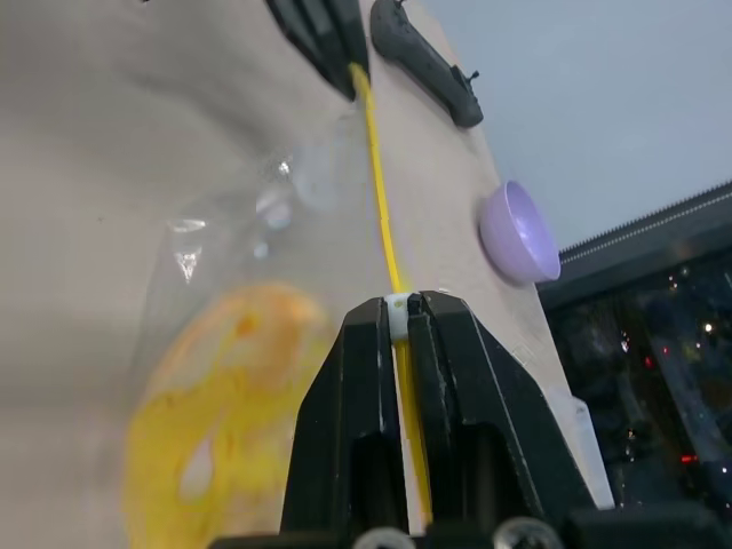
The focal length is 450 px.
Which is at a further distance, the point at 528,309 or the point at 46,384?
the point at 528,309

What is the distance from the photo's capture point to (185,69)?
0.871ft

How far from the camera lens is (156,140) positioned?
232 mm

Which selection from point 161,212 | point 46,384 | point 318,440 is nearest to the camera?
point 318,440

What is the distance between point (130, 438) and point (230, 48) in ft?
0.835

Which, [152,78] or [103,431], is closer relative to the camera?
[103,431]

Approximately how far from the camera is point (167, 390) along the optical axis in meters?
0.174

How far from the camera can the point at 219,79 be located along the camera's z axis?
0.285 m

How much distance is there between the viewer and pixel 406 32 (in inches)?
19.72

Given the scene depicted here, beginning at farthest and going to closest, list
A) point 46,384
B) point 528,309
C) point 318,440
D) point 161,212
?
point 528,309 > point 161,212 > point 46,384 > point 318,440

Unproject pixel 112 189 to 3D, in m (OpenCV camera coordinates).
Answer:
(-0.114, -0.038, 0.204)

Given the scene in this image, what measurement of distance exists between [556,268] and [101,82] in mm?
476

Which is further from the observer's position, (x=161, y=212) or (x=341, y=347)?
(x=161, y=212)

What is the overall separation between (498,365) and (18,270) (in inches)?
6.94

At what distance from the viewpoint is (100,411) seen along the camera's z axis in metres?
0.169

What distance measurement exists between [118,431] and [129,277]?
2.55 inches

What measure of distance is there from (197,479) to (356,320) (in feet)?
0.324

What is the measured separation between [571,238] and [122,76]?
2.483 feet

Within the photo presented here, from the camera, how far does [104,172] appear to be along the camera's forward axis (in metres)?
0.204

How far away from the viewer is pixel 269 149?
0.297m

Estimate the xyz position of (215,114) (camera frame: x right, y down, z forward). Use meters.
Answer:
(-0.088, -0.095, 0.271)

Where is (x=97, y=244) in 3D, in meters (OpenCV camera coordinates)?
(-0.112, -0.012, 0.190)

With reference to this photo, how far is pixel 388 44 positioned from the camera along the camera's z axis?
492 mm
